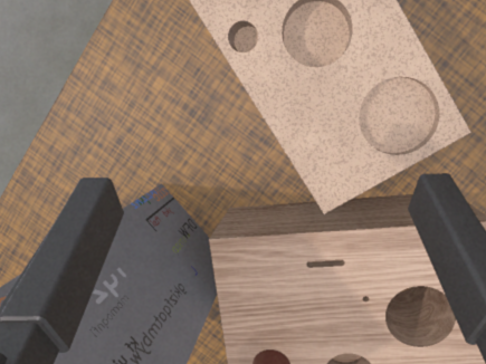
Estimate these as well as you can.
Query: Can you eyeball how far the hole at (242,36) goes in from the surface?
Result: 20 mm
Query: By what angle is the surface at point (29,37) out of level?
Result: 90°
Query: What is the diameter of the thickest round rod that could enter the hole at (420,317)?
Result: 47 mm
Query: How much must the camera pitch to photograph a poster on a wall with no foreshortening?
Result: 72°
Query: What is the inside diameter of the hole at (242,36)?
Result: 19 mm
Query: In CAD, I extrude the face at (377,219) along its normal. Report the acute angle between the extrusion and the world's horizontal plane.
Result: 0°
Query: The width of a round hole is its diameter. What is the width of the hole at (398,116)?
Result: 49 mm
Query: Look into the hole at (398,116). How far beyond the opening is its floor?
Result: 8 mm
